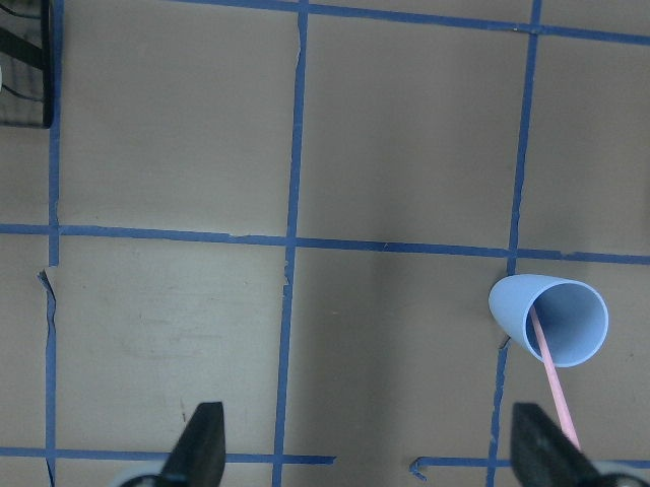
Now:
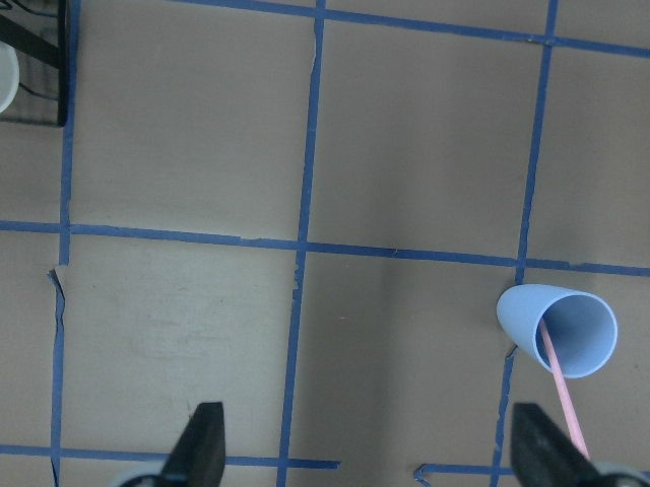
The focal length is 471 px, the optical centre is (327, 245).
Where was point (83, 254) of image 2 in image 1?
[73, 255]
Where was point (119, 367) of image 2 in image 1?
[112, 367]
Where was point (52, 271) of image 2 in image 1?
[42, 272]
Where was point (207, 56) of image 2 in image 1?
[191, 53]
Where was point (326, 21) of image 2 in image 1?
[310, 16]
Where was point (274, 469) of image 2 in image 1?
[269, 465]
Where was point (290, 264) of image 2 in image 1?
[280, 260]
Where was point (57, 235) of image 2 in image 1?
[46, 237]
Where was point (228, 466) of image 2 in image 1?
[227, 464]
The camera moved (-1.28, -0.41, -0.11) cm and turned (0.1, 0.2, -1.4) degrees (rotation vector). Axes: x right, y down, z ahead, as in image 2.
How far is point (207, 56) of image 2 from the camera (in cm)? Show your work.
Match in image 1: (191, 53)
Lens distortion: small
Without the rotation = (191, 53) rotated by (-0.1, -0.2, 1.4) degrees = (194, 50)
Shift in x = 194 - 207 = -13 px
Pixels from centre = 194 - 327 = -133 px
Depth = (focal length * move right - pixels from centre * move ahead) / shift = (471 * (-1.28) - (-133) * (-0.11)) / (-13) = (-602.88 - 14.63) / (-13) = -617.51 / (-13) = 47.5 cm
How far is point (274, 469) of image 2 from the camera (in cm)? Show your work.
Match in image 1: (269, 465)
Lens distortion: small
Without the rotation = (269, 465) rotated by (-0.1, -0.2, 1.4) degrees = (262, 465)
Shift in x = 262 - 274 = -12 px
Pixels from centre = 262 - 327 = -65 px
Depth = (focal length * move right - pixels from centre * move ahead) / shift = (471 * (-1.28) - (-65) * (-0.11)) / (-12) = (-602.88 - 7.15) / (-12) = -610.03 / (-12) = 50.8 cm
